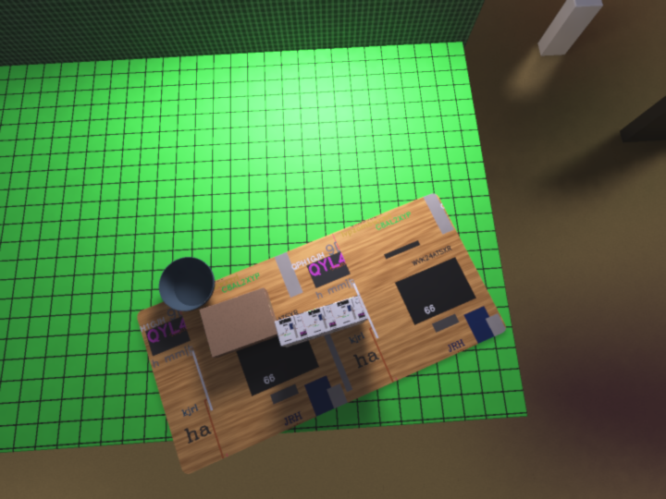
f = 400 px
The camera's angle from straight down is 14 degrees.
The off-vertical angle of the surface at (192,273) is 89 degrees.
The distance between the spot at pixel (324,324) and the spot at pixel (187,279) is 0.322 metres.
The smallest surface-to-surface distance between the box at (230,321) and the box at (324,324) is 0.006 metres.
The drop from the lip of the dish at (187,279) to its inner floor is 0.042 metres.
